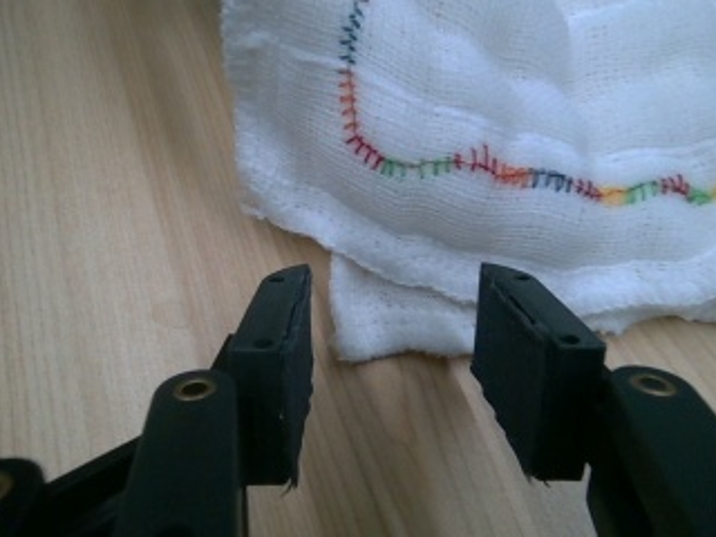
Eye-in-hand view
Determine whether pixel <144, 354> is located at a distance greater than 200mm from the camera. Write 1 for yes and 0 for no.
0
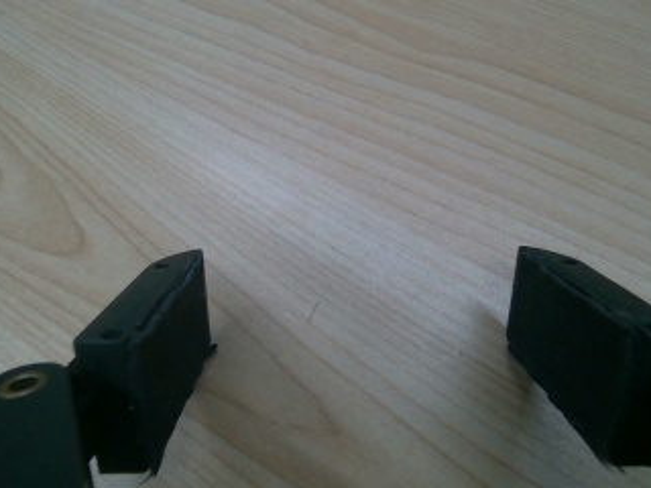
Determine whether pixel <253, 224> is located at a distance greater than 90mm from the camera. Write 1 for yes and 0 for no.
1
